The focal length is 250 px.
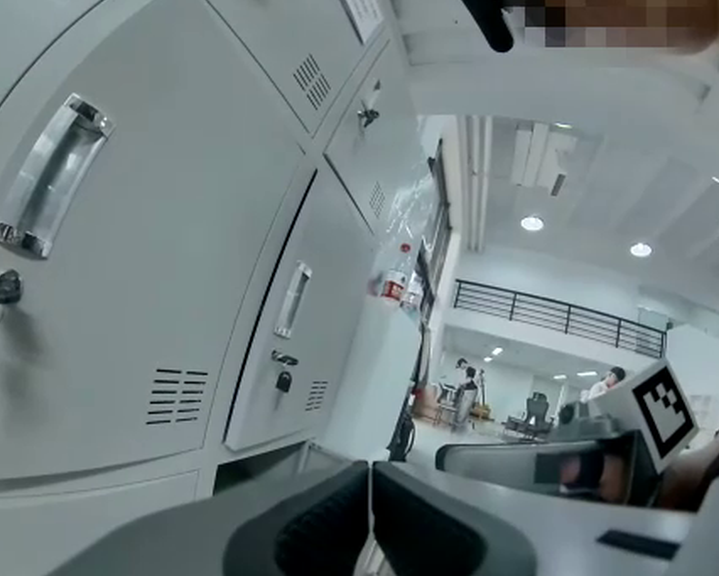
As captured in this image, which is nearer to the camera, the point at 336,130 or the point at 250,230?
the point at 250,230

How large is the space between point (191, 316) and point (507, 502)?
287 millimetres

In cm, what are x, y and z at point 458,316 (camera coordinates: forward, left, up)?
(545.6, -221.1, -60.1)

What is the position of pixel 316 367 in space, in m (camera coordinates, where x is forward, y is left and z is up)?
(0.456, 0.082, -0.147)

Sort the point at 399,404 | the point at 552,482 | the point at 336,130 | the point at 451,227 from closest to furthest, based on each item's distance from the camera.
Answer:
the point at 552,482 < the point at 336,130 < the point at 399,404 < the point at 451,227

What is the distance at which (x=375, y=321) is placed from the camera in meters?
0.626

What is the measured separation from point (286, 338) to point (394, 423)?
73.9 centimetres

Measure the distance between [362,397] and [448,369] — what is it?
16.295ft

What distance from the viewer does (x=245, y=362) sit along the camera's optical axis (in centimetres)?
31.1

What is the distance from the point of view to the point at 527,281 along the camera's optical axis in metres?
5.368

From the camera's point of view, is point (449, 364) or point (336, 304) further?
point (449, 364)

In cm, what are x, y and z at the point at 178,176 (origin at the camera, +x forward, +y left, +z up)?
(20.4, 16.4, 10.8)

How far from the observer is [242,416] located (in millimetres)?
290

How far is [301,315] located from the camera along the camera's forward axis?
0.389 m

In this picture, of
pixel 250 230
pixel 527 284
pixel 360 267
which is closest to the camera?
pixel 250 230

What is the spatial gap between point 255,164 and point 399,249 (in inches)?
24.68

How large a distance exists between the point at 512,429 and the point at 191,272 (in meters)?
5.361

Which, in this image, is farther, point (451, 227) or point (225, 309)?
point (451, 227)

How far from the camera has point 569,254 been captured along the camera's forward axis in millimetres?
5245

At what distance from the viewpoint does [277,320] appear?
0.333m

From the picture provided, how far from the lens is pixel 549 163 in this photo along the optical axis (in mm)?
3913

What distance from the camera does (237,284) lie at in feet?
0.949

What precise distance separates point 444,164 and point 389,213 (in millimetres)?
4795
